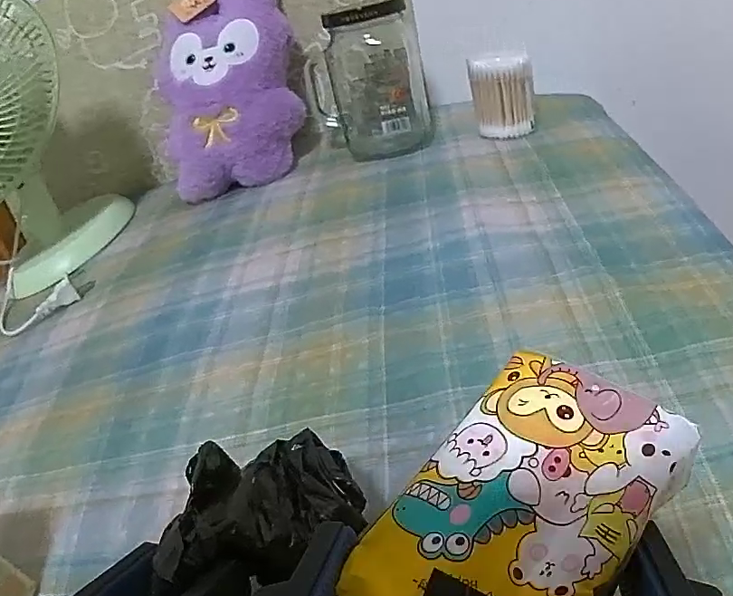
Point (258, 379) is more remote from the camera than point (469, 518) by 186 mm.
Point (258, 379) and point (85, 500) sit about 115 mm from each other.
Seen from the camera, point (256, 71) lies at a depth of 482 mm.
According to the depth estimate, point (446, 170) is 437 mm from the camera.
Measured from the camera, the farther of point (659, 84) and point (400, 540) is point (659, 84).
